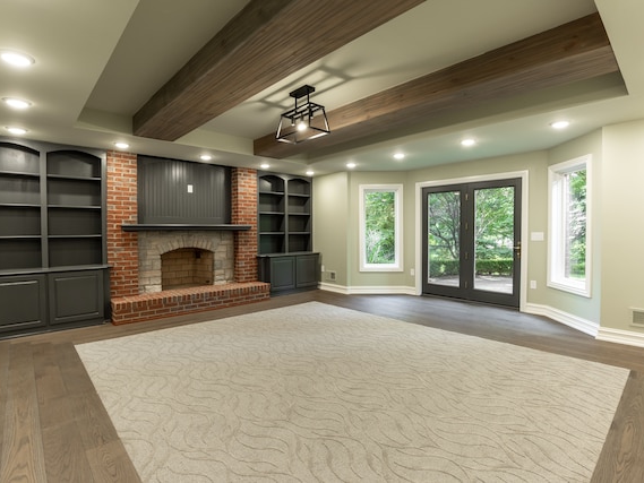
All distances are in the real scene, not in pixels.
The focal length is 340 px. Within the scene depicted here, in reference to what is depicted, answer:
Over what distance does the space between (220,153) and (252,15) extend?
3.20 m

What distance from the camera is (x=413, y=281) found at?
6.53 metres

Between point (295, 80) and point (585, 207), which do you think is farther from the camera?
point (585, 207)

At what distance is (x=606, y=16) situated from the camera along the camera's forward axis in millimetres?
1911

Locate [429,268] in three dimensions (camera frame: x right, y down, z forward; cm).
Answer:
(197, 50, 638)

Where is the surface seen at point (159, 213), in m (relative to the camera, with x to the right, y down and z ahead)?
(-2.55, -0.44, 5.34)

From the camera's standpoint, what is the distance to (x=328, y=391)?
256cm

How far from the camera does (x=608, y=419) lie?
2210mm

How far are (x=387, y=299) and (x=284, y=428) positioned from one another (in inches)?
166

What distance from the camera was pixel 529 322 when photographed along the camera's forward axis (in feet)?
14.8

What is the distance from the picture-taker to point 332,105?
12.9 feet

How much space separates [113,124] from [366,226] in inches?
177

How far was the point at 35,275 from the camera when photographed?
13.0 feet

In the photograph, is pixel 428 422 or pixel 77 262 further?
pixel 77 262

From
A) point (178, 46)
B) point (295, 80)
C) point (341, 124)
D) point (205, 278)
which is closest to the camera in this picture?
point (178, 46)

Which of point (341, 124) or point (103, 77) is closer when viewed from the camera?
point (103, 77)

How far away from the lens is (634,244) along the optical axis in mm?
3675

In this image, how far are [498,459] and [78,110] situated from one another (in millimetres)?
4227

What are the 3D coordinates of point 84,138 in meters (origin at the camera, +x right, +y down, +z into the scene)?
(-2.90, -1.26, 4.15)

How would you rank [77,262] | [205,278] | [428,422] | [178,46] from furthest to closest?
[205,278], [77,262], [178,46], [428,422]

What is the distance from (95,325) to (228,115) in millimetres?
3168

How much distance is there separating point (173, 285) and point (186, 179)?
6.06 feet

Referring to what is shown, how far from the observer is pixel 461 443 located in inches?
76.6
